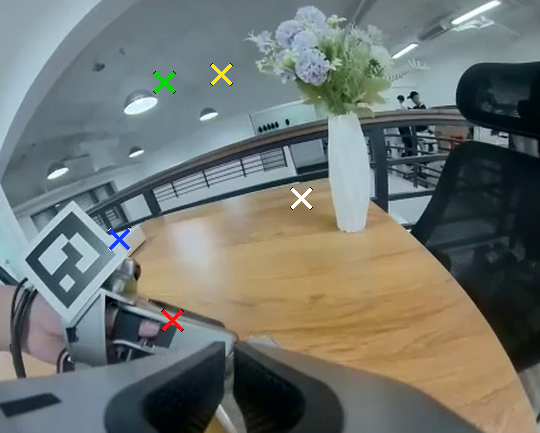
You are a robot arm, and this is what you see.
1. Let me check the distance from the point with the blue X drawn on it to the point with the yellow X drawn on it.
558.6cm.
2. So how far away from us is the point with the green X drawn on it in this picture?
361.7cm.
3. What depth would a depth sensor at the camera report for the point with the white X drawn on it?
62.8cm.
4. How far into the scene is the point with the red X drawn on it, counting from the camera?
12.0cm.
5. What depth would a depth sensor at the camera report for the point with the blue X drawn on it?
50.1cm.
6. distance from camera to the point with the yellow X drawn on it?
447.8cm.
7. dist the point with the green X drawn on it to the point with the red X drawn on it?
528.3cm.
